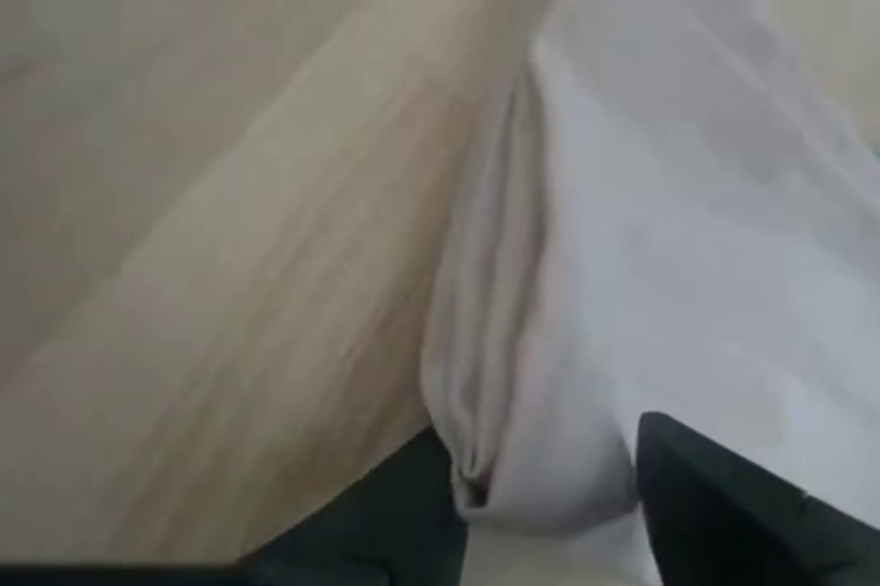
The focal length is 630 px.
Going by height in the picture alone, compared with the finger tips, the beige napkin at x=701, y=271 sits higher.
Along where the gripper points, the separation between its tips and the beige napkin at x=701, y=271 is 3.5 cm.
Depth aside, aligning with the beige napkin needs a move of 3.4 cm to the right and 2.4 cm up.
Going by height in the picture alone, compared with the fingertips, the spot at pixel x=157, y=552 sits lower.
